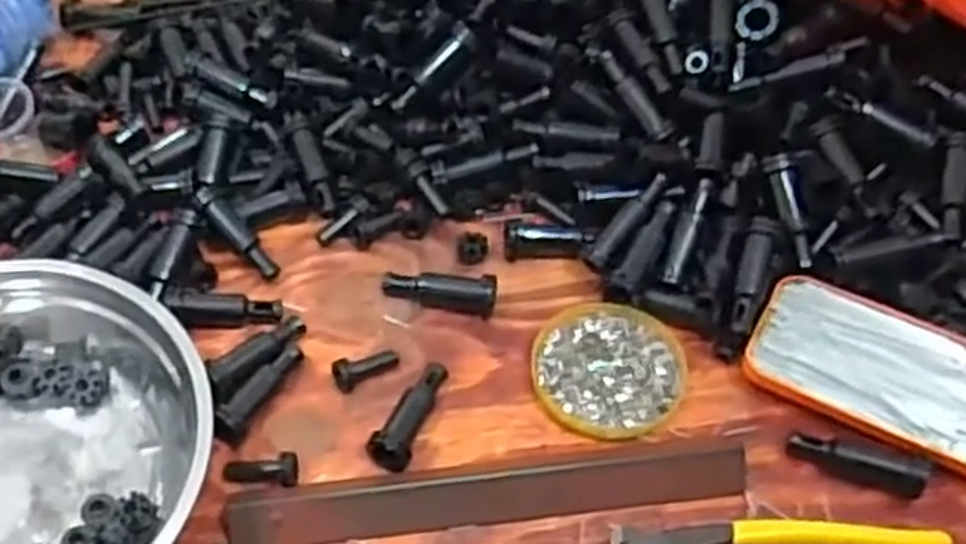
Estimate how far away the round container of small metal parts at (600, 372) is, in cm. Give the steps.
Edge pixels: (530, 372), (688, 372)
Physical span ~ 8.8 cm
Apparent span = 688 - 530 = 158 px
Focal length ~ 980 px
Distance from the camera = focal length * physical span / apparent span = 980 * 8.8 / 158 = 54.6 cm
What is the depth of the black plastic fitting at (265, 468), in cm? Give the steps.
Edge pixels: (222, 469), (299, 469)
Physical span ~ 4.1 cm
Apparent span = 299 - 222 = 77 px
Distance from the camera = focal length * physical span / apparent span = 980 * 4.1 / 77 = 52.2 cm
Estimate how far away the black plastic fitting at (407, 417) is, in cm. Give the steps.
Edge pixels: (433, 362), (384, 469)
Physical span ~ 6.4 cm
Apparent span = sqrt((433 - 384)**2 + (469 - 362)**2) = 118 px
Distance from the camera = focal length * physical span / apparent span = 980 * 6.4 / 118 = 53.2 cm
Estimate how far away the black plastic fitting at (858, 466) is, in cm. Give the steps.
Edge pixels: (786, 441), (928, 484)
Physical span ~ 7.7 cm
Apparent span = sqrt((928 - 786)**2 + (484 - 441)**2) = 148 px
Distance from the camera = focal length * physical span / apparent span = 980 * 7.7 / 148 = 51.0 cm
